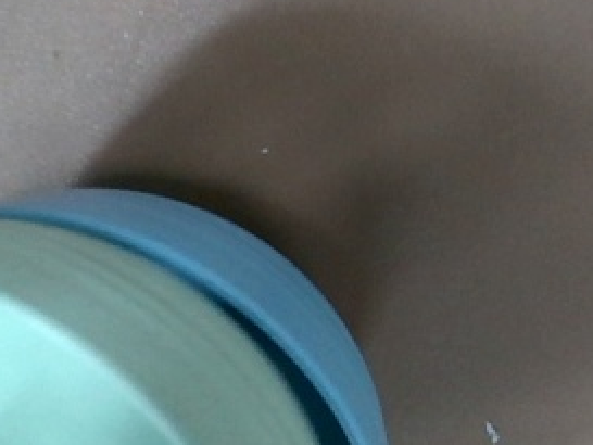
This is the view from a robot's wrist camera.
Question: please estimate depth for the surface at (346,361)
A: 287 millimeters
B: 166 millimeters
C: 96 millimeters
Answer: B

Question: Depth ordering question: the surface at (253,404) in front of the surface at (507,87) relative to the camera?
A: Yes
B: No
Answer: A

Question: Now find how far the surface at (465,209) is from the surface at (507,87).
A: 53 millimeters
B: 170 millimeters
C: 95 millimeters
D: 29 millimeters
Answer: D

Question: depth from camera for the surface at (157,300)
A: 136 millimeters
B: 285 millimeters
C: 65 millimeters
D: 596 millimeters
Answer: A

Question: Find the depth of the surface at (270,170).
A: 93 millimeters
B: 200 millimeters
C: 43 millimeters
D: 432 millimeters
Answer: B

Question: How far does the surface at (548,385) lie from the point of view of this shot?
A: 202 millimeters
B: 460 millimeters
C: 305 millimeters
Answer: A

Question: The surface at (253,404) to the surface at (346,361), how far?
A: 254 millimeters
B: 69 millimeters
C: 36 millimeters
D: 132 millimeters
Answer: C

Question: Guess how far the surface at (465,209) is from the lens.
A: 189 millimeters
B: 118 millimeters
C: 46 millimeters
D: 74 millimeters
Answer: A

